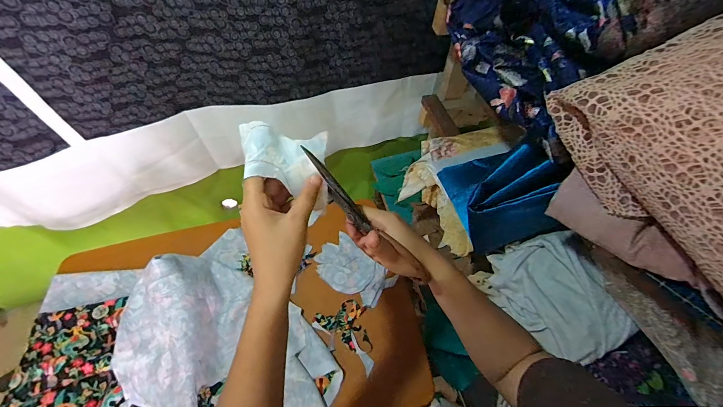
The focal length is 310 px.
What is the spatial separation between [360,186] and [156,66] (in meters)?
0.670

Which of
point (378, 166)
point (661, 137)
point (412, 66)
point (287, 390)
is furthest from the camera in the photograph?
point (378, 166)

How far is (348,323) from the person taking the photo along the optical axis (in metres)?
0.630

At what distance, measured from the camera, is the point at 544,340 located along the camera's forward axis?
43.0 cm

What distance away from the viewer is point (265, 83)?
722mm

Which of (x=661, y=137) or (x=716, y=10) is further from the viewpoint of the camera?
(x=716, y=10)

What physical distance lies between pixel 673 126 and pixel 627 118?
0.099 feet

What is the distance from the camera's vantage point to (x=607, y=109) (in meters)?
0.271

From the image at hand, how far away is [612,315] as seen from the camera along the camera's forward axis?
415 mm

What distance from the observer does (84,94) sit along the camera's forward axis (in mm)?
621

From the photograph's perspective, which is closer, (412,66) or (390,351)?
(390,351)

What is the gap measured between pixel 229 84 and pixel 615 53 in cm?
70.3

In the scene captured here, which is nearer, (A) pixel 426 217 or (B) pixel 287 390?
(B) pixel 287 390

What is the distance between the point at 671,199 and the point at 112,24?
2.738ft

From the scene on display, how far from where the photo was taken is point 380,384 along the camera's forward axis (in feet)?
1.901

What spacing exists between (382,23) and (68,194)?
85.5 centimetres

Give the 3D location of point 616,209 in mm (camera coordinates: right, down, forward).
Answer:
(256, 6, 312)

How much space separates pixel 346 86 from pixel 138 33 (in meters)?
0.442

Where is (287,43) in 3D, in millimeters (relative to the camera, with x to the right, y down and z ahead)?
(-159, -342, 663)

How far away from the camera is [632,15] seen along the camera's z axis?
11.27 inches

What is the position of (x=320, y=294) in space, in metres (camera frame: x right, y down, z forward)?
(-0.089, 0.195, 0.665)

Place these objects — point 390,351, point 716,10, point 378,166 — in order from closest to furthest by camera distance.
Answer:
point 716,10
point 390,351
point 378,166

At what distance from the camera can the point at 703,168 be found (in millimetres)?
228
